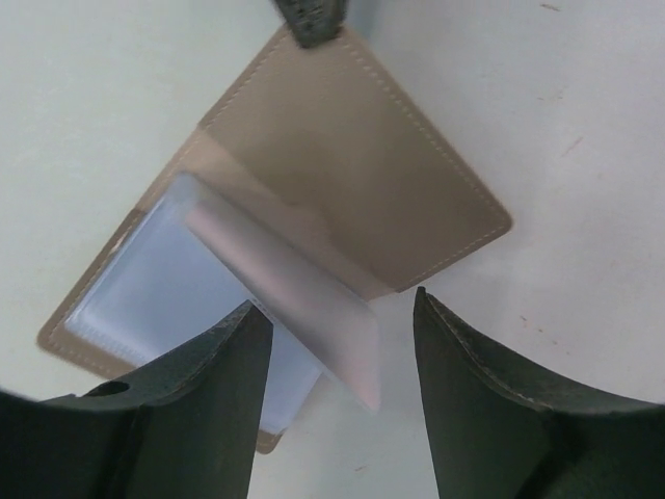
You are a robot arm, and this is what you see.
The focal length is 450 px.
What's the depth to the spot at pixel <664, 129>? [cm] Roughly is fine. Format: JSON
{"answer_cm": 24}
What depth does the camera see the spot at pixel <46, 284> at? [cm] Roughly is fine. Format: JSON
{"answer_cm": 17}
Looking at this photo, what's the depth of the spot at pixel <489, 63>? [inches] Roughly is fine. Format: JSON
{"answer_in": 8}
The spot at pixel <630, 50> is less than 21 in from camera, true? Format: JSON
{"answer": true}
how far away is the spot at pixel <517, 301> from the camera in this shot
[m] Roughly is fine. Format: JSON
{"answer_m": 0.24}
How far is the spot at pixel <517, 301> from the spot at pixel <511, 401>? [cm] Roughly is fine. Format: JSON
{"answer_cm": 19}
